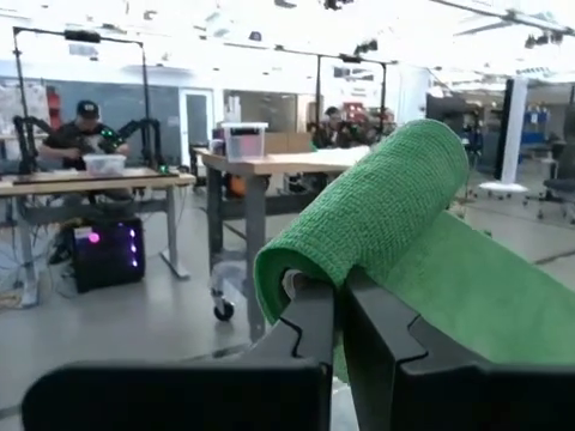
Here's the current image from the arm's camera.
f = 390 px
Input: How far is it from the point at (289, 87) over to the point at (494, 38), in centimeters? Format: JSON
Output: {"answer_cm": 250.6}
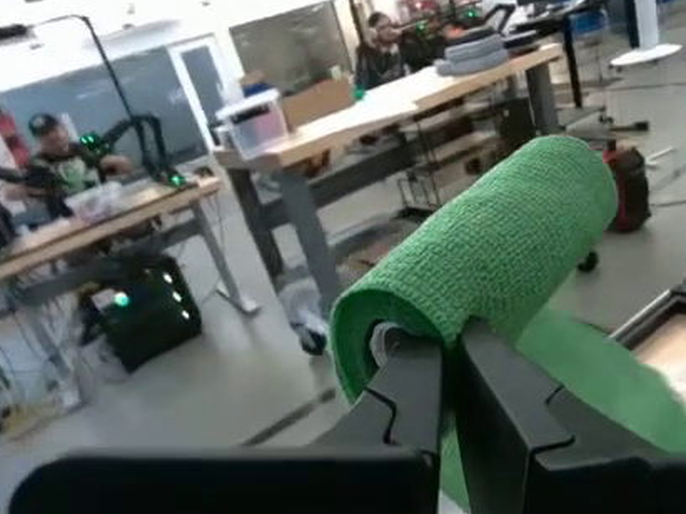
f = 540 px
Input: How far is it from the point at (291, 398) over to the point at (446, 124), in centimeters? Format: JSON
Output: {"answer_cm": 146.4}
